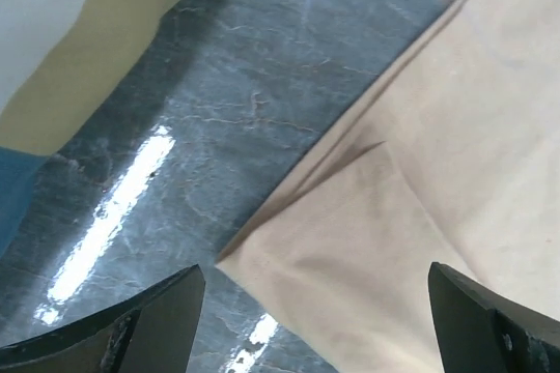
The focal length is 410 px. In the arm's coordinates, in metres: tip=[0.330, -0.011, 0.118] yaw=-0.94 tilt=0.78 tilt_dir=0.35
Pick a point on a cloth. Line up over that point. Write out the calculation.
Cloth: at (490, 159)
Spot straight below the gripper: (271, 231)
Offset right in the image: about 0.152 m
Offset up in the image: about 0.045 m
Image right, in the arm's axes = (cos(yaw), sin(yaw)) = (cos(-0.94), sin(-0.94)) = (0.590, -0.808)
Image up, in the arm's axes = (-sin(yaw), cos(yaw)) = (0.808, 0.590)
Move = offset right * image right + offset up * image up = 0.152 * (0.590, -0.808) + 0.045 * (0.808, 0.590) = (0.126, -0.096) m
New position = tip + move = (0.330, -0.011) + (0.126, -0.096) = (0.456, -0.107) m
Distance to move = sqrt(0.126^2 + (-0.096)^2) = 0.158 m
Already lined up (within 0.02 m)? 0.158 >= 0.02, so no
